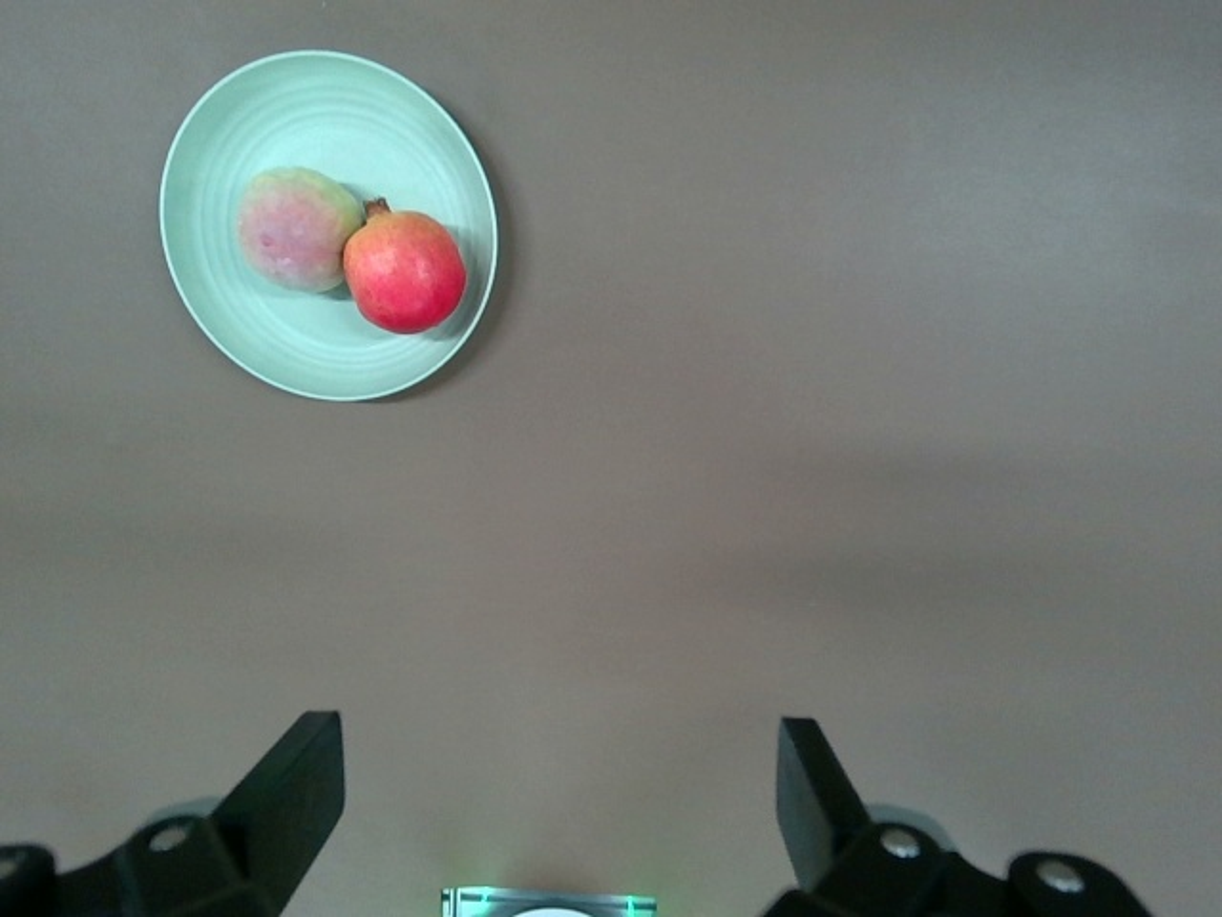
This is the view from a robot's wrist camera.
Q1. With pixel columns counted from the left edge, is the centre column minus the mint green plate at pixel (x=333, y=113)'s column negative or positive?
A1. Positive.

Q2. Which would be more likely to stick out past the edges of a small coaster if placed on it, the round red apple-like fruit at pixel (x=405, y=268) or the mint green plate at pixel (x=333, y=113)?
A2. The mint green plate.

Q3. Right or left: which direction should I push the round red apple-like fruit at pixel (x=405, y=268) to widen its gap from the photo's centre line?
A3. Left.

